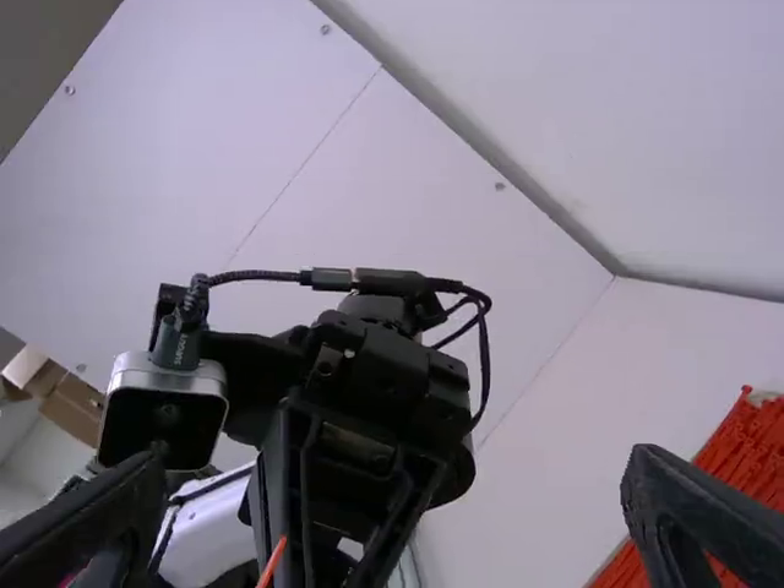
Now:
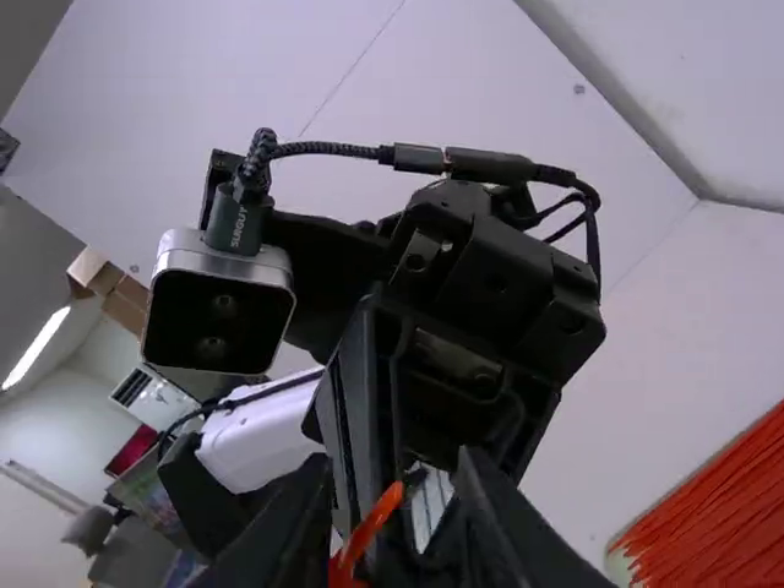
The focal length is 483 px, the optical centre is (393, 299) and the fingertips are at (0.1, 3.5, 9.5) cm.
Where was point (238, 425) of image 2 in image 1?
[187, 520]
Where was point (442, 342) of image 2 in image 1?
[346, 432]
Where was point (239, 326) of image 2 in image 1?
[181, 430]
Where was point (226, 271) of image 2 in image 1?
[169, 385]
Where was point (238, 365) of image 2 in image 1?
[179, 463]
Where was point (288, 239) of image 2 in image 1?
[222, 354]
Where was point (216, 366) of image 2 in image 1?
[160, 465]
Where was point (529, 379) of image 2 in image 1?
[418, 457]
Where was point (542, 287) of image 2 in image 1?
[420, 383]
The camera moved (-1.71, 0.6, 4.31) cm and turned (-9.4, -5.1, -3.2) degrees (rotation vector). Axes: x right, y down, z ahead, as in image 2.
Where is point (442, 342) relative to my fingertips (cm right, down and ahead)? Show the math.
Same point in image 1: (346, 432)
Lens distortion: small
With the camera's turn undone = (346, 432) rotated by (9.4, 5.1, 3.2) degrees = (385, 348)
Shift in x = 385 - 442 = -57 px
Pixels from centre = 385 - 393 = -8 px
Depth = (focal length * move right - pixels from centre * move ahead) / shift = (483 * (-1.71) - (-8) * 4.31) / (-57) = (-825.93 - (-34.48)) / (-57) = -791.45 / (-57) = 13.9 cm
Right of the camera = (x - centre x) * depth / focal length = (442 - 393) * 13.9 / 483 = 1.4 cm
Down from the camera = (y - centre y) * depth / focal length = (342 - 299) * 13.9 / 483 = 1.2 cm
Offset = (right, down, depth) - fingertips = (1.4, 1.2, 13.9) - (0.1, 3.5, 9.5) = (1.3, -2.3, 4.4) cm
Between the fingers? no
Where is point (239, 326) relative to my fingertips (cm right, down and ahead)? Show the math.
Same point in image 1: (181, 430)
Lens distortion: small
With the camera's turn undone = (181, 430) rotated by (9.4, 5.1, 3.2) degrees = (231, 335)
Shift in y = 335 - 326 = 9 px, too small to triangulate
Estimated depth ~ 15.3 cm
Right of the camera = (x - centre x) * depth / focal length = (239 - 393) * 15.3 / 483 = -4.9 cm
Down from the camera = (y - centre y) * depth / focal length = (326 - 299) * 15.3 / 483 = 0.9 cm
Offset = (right, down, depth) - fingertips = (-4.9, 0.9, 15.3) - (0.1, 3.5, 9.5) = (-5.0, -2.6, 5.8) cm
Between the fingers? no
